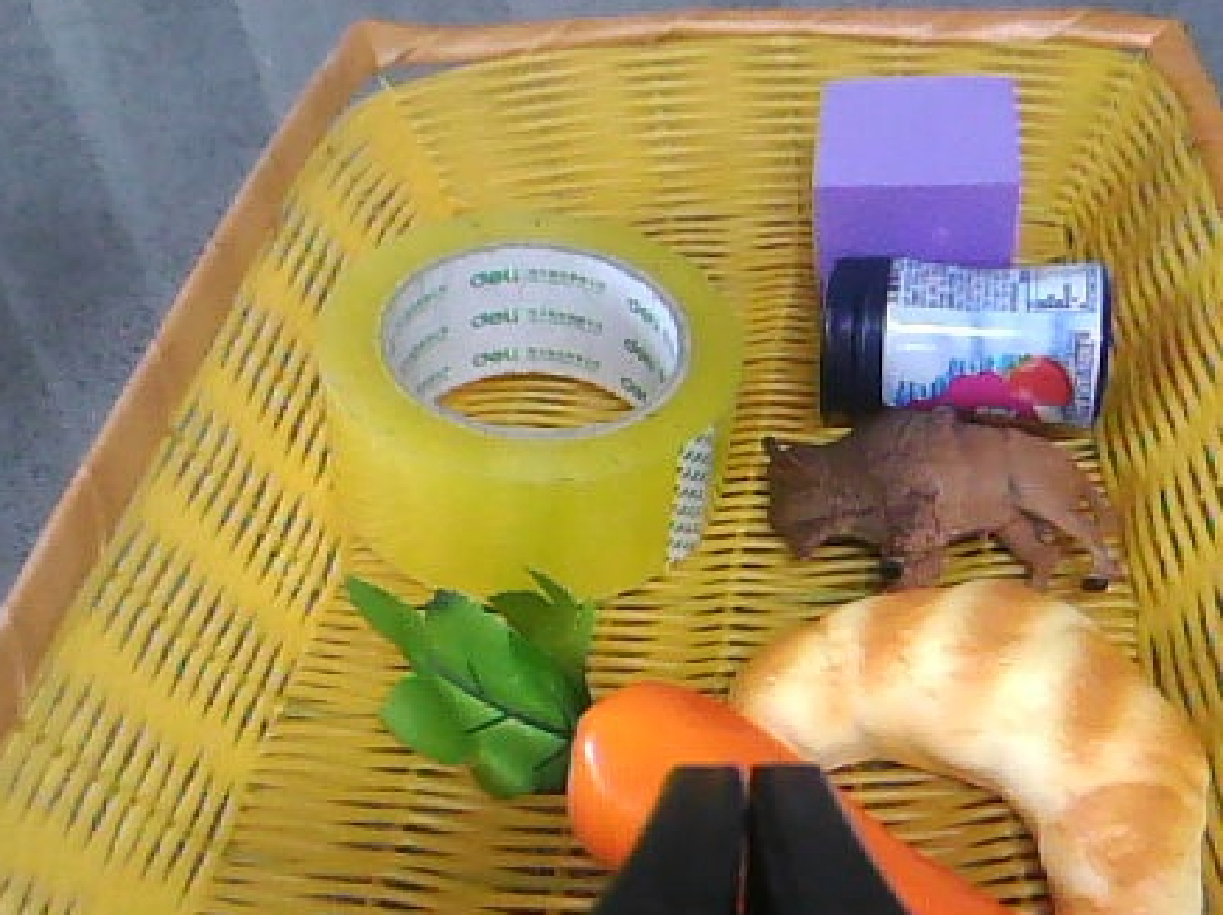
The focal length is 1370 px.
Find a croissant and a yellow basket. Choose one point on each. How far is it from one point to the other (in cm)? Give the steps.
Croissant: at (1006, 706), depth ≈ 29.4 cm
Yellow basket: at (124, 728), depth ≈ 28.7 cm
Difference in the image plane ≈ 18.4 cm
Depth difference = 29.4 - 28.7 = 0.7 cm
Distance = sqrt(difference in the image plane^2 + depth difference^2) = sqrt(18.4^2 + 0.7^2) = 18.4 cm
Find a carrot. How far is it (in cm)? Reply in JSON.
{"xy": [639, 751], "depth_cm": 28.4}
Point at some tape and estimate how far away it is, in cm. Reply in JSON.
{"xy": [533, 395], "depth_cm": 42.4}
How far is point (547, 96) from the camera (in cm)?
46.4
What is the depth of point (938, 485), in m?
0.355
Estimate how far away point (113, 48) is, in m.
0.581
